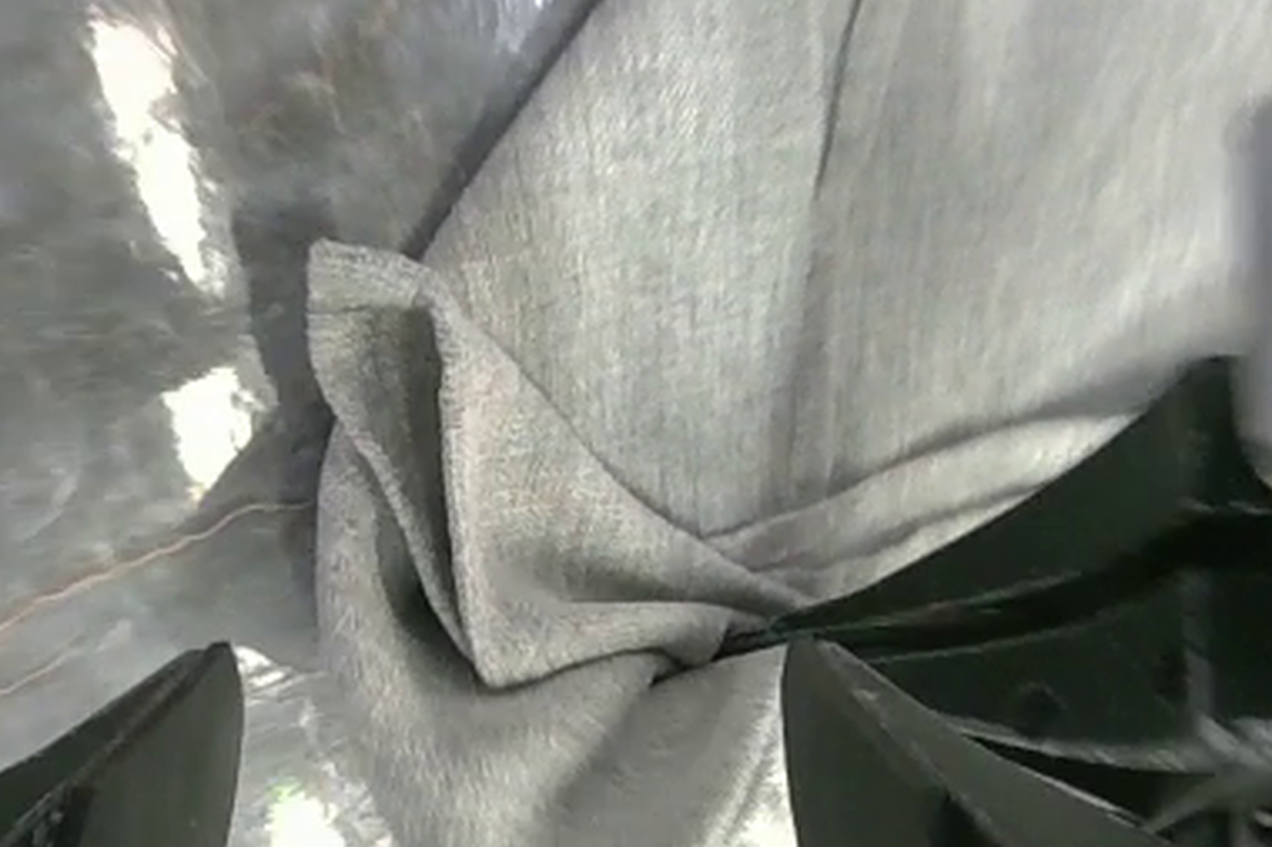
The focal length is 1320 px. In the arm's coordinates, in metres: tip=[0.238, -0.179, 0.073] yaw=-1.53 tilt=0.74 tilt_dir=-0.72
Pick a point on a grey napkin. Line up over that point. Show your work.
Grey napkin: at (835, 242)
Where the gripper would land: (276, 500)
Error right in the image ≈ 0.114 m
Error up in the image ≈ 0.029 m
Image right, in the arm's axes = (cos(yaw), sin(yaw)) = (cos(-1.53), sin(-1.53)) = (0.041, -0.999)
Image up, in the arm's axes = (-sin(yaw), cos(yaw)) = (0.999, 0.041)
Move = error right · image right + error up · image up = 0.114 · (0.041, -0.999) + 0.029 · (0.999, 0.041) = (0.034, -0.113) m
Goal = tip + move = (0.238, -0.179) + (0.034, -0.113) = (0.272, -0.292) m
Distance to move = √(0.034² + (-0.113)²) = 0.118 m
Lined up before moving (within 0.02 m)? 0.118 ≥ 0.02, so no
